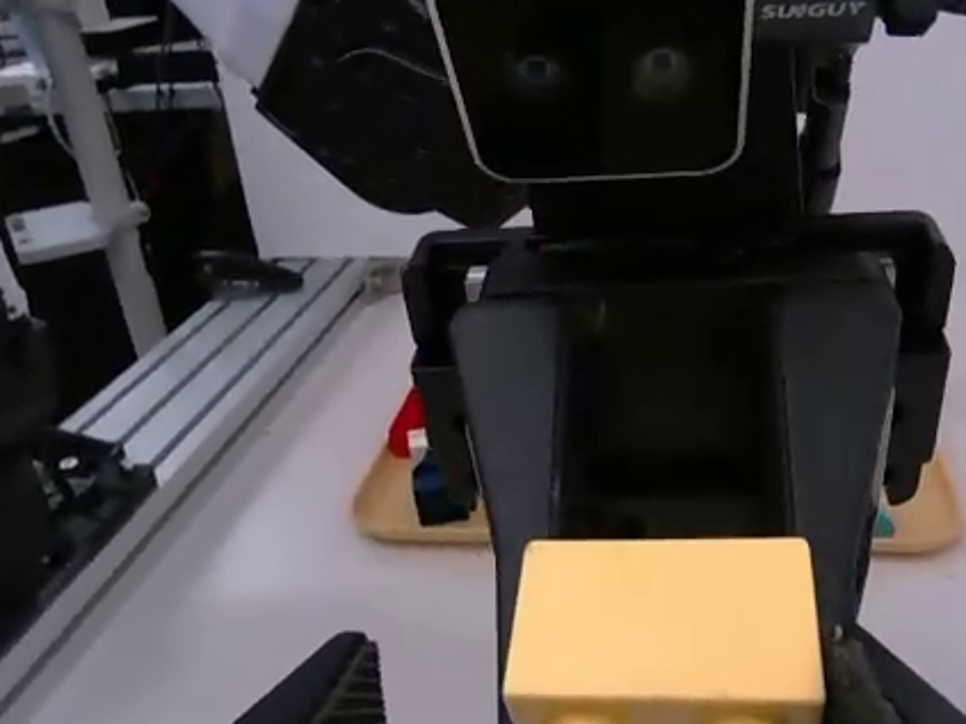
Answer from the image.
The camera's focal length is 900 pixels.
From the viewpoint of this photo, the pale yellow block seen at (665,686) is 3.4 inches away.
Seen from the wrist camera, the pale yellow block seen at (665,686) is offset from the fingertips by 0.3 inches to the right.
